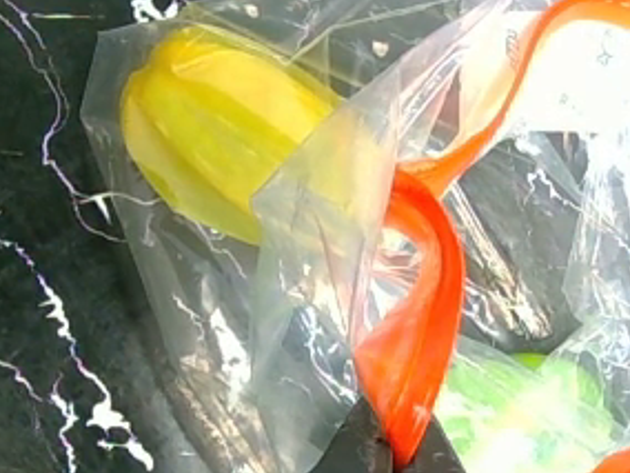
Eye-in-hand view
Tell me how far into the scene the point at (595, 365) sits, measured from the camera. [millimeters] The camera is separated from the point at (595, 365) by 317 millimeters.
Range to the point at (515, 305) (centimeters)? The camera is separated from the point at (515, 305) by 31.8 centimeters.
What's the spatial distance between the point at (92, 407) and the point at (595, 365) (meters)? As the crow flies, the point at (92, 407) to the point at (595, 365) is 0.181 meters.
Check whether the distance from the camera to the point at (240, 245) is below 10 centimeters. no
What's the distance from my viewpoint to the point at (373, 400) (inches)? The distance between the lens and the point at (373, 400) is 4.7 inches.
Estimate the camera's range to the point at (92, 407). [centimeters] From where the picture was taken, the point at (92, 407) is about 27.7 centimeters away.
